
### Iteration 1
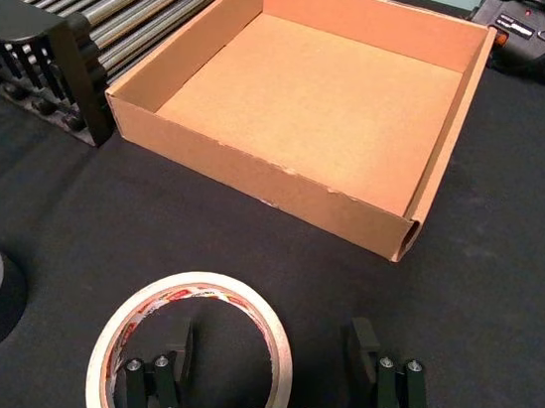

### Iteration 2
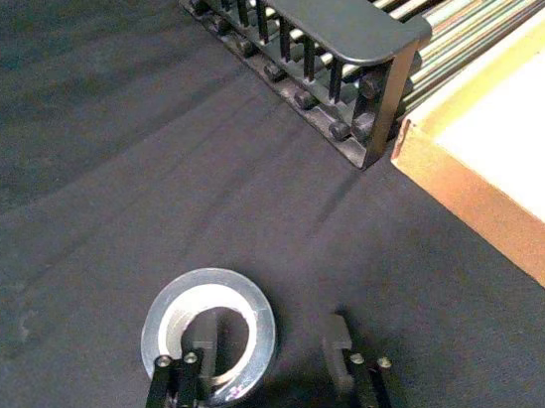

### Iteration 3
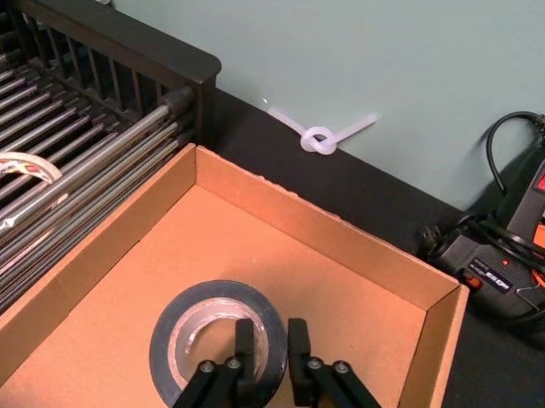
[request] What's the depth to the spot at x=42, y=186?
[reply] 26.6 centimetres
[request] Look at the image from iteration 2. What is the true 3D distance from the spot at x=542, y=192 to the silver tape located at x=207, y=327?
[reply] 18.3 centimetres
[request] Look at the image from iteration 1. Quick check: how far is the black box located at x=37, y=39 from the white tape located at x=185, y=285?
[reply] 14.5 centimetres
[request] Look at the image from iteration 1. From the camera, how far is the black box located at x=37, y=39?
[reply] 19.2 centimetres
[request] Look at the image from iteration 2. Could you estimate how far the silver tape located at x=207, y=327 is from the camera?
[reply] 17.0 centimetres
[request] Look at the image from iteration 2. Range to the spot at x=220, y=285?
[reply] 18.0 centimetres
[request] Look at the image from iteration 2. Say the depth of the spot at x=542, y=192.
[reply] 20.7 centimetres
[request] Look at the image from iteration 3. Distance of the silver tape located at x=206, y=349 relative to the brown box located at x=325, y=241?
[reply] 10.3 centimetres
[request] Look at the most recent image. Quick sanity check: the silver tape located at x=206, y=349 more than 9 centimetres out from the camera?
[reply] yes
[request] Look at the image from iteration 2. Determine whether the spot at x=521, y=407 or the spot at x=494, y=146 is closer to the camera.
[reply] the spot at x=521, y=407
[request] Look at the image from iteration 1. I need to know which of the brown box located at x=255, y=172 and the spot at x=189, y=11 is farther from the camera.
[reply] the spot at x=189, y=11
